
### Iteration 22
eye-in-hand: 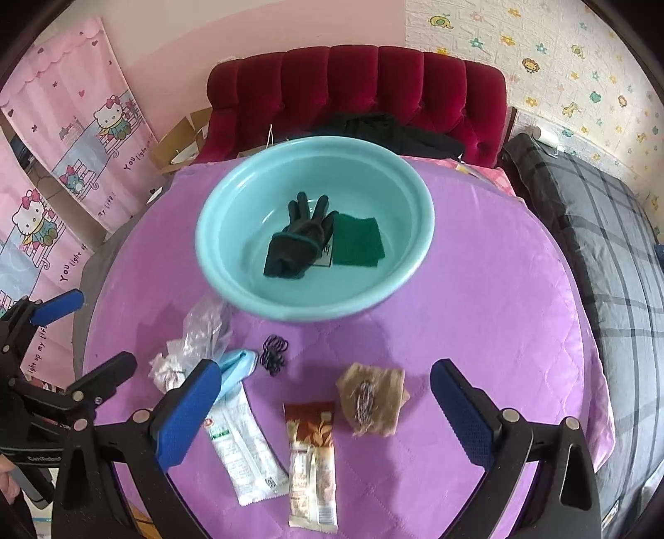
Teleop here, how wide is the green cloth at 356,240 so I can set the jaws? 2.6 inches

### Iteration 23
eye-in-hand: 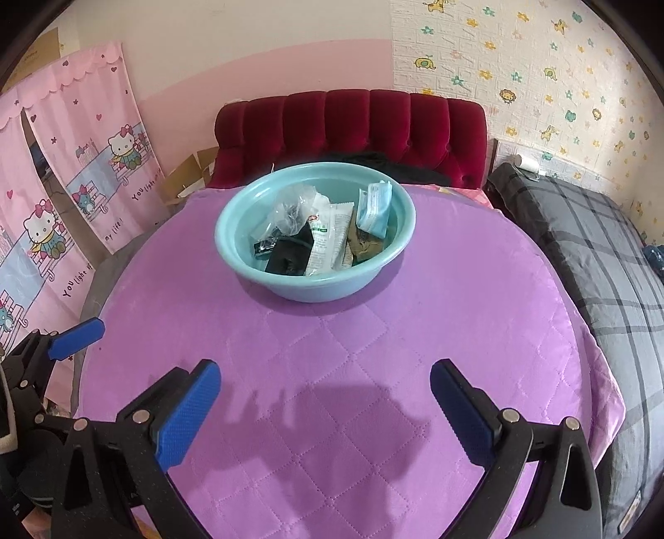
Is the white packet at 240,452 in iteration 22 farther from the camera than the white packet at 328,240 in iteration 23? no
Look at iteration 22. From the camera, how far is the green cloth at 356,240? 13.2 inches
